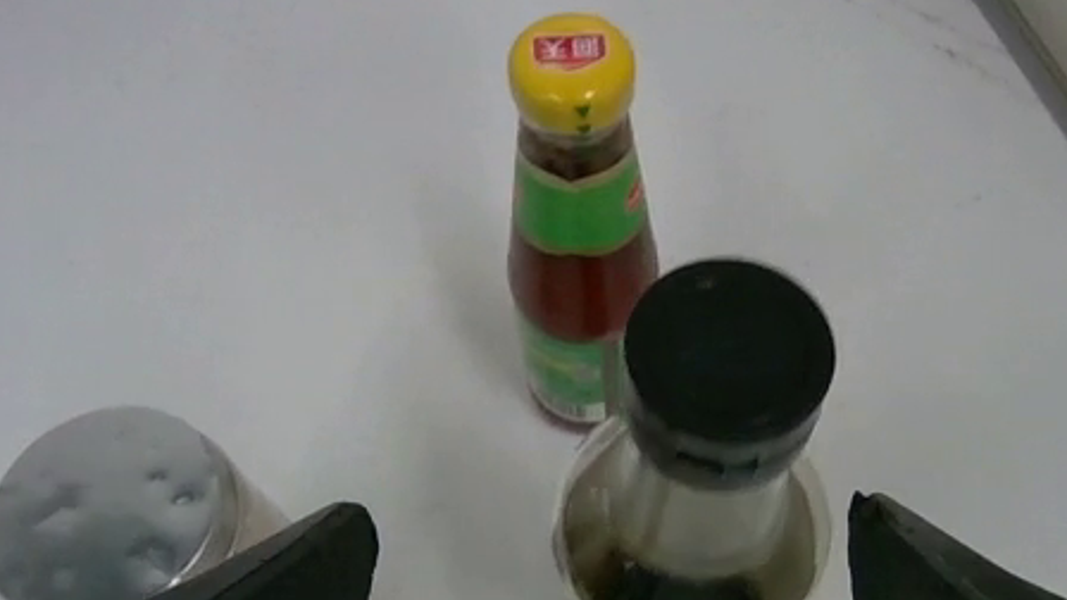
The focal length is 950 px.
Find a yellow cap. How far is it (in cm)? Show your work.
Pixel: (572, 60)
Opposite edges: (510, 75), (634, 75)
Span in the image = 634 − 510 = 124 px
Actual span ≈ 3.1 cm
Distance = focal length × actual span ÷ span in the image = 950 × 3.1 ÷ 124 = 23.8 cm
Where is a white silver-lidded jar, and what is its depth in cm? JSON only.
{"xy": [122, 501], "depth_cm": 22.4}
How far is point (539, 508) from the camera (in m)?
0.380
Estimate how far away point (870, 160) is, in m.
0.461
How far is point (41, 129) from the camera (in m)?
0.461
